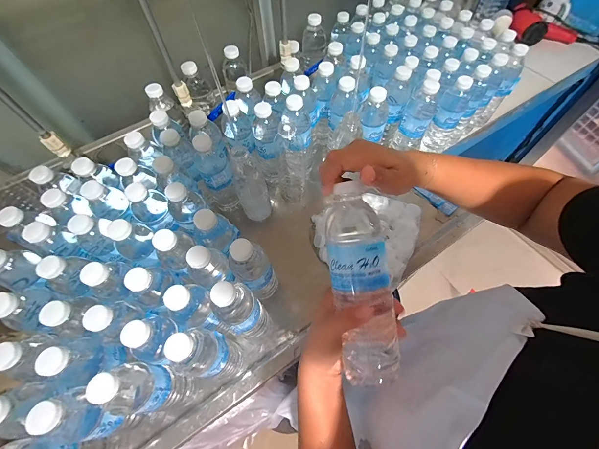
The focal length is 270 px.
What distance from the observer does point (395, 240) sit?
0.547 meters

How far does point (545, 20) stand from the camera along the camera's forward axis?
93.9 cm

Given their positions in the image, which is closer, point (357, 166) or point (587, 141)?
point (357, 166)

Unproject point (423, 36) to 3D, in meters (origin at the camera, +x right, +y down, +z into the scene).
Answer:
(0.312, -0.474, 0.692)

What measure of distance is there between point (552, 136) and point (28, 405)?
76.94 inches

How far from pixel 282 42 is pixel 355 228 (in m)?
0.519

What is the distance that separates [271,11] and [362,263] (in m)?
0.687

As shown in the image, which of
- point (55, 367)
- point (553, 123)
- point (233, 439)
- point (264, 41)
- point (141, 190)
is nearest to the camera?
point (55, 367)

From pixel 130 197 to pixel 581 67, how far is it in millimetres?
1351

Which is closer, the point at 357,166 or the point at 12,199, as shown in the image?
the point at 357,166

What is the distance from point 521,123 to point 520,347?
1.407 metres

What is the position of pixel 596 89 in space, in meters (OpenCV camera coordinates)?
(1.136, -0.517, 1.048)

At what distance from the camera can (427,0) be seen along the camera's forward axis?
2.471 feet

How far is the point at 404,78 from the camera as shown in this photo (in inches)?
21.27

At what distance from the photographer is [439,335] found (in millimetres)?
304

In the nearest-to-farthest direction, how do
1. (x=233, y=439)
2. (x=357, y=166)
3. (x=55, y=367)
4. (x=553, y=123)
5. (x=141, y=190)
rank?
(x=357, y=166) → (x=55, y=367) → (x=141, y=190) → (x=233, y=439) → (x=553, y=123)

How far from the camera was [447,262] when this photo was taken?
141.1 cm

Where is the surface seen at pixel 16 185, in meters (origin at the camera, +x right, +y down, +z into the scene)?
(-0.590, -0.082, 0.571)

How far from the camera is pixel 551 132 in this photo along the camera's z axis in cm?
129.5

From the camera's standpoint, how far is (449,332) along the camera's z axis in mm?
296

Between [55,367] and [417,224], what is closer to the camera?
[55,367]

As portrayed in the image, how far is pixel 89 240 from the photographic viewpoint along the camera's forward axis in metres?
0.450

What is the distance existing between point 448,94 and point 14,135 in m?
1.000
